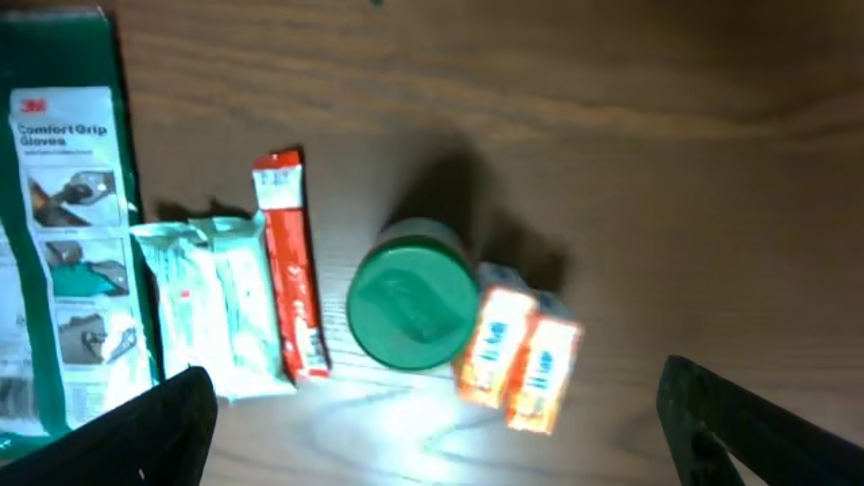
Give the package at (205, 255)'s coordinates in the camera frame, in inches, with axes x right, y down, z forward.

(-5.5, 0.4, 10.8)

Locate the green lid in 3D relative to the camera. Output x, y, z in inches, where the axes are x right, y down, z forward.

(-0.3, 1.0, 8.2)

